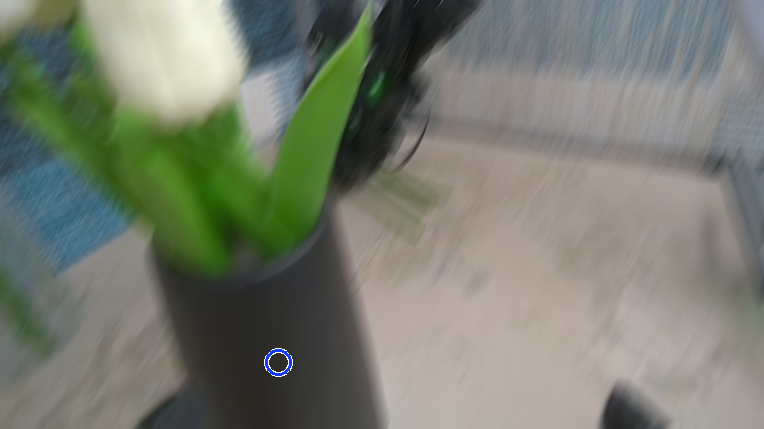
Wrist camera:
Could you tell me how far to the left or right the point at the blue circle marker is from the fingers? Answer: left: 4.4 centimeters
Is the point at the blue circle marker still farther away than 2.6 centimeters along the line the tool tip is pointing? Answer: yes
